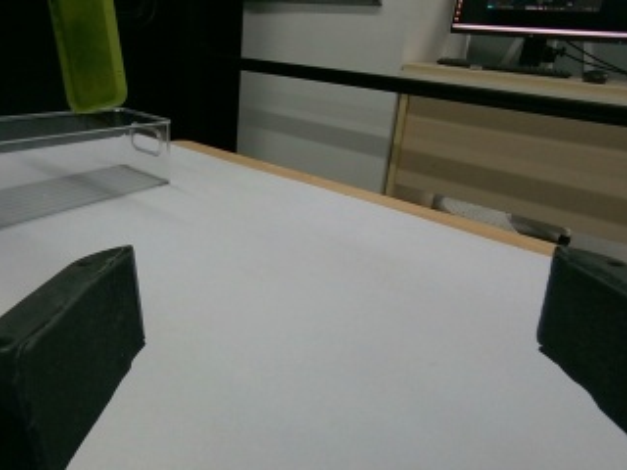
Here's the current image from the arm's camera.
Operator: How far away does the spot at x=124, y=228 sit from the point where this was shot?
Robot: ~38.5cm.
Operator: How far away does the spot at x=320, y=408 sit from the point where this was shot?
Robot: ~21.7cm.
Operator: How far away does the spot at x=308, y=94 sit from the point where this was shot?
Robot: ~167.6cm.
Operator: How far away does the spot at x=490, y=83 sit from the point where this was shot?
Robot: ~132.8cm.
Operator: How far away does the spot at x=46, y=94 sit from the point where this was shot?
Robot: ~130.2cm.
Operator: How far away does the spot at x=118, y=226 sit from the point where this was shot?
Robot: ~38.7cm.
